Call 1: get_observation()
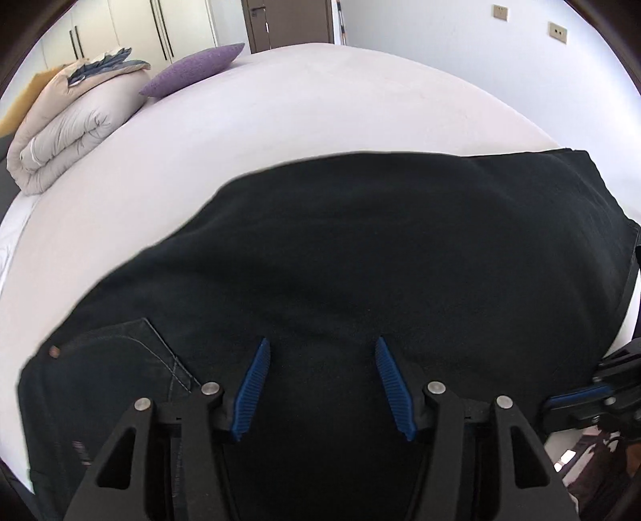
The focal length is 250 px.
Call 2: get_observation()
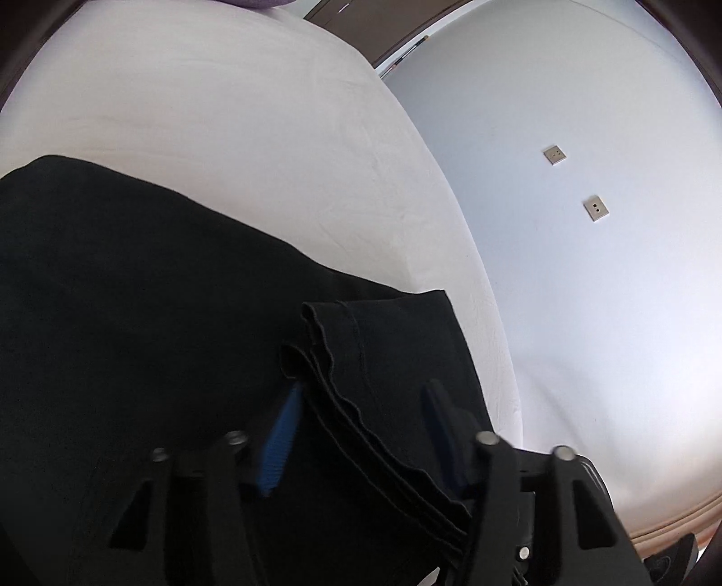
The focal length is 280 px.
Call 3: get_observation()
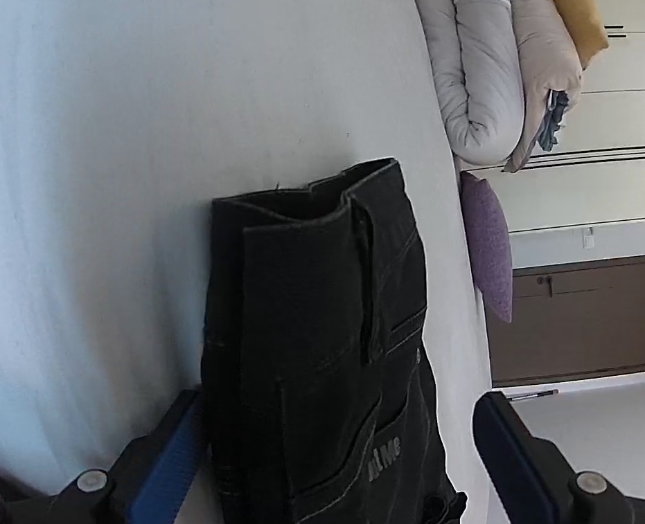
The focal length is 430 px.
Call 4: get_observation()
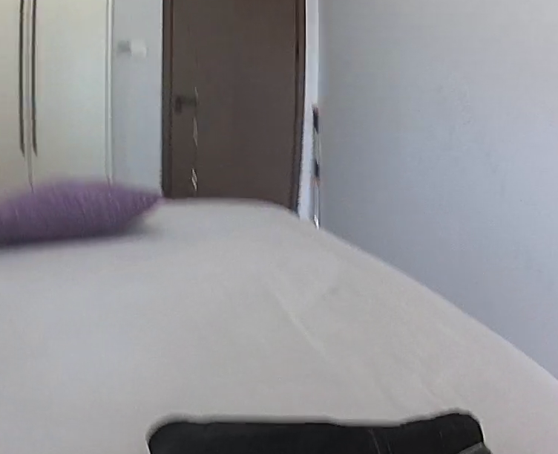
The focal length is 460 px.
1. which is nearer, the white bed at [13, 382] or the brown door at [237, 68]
The white bed.
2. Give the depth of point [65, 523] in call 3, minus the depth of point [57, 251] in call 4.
-771 mm.
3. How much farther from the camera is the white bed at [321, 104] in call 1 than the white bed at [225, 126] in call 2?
106 mm.
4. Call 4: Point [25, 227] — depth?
Approximately 889 mm.
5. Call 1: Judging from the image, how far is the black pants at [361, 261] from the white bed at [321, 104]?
Approximately 273 mm.
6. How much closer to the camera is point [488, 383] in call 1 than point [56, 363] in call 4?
326 mm.
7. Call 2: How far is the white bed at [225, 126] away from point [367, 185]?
Approximately 148 mm.
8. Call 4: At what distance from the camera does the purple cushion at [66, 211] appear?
Approximately 928 mm.
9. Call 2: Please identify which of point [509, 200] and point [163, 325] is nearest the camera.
Point [163, 325].
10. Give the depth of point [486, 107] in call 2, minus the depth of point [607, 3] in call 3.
-849 mm.
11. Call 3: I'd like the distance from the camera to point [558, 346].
Approximately 2683 mm.
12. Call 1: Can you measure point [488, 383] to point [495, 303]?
Approximately 46 mm.
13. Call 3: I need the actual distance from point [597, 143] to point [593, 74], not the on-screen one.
Approximately 449 mm.
